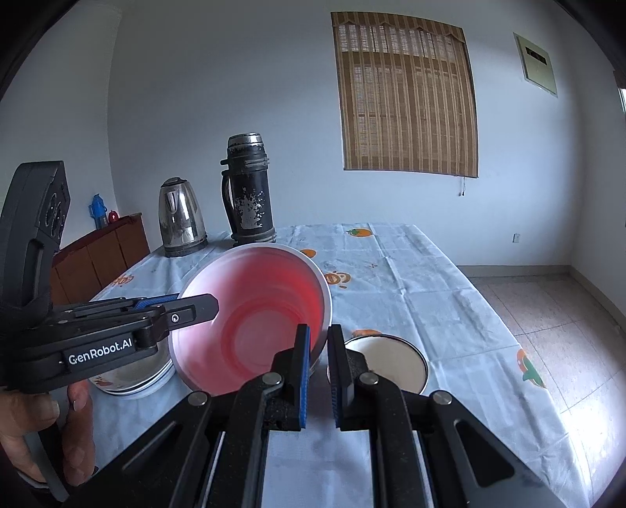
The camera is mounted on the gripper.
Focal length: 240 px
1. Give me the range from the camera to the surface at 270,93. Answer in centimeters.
149.7
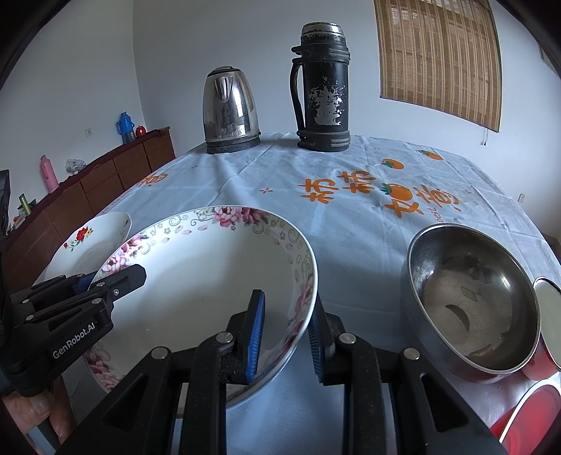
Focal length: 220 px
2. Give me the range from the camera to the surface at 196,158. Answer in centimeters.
51.7
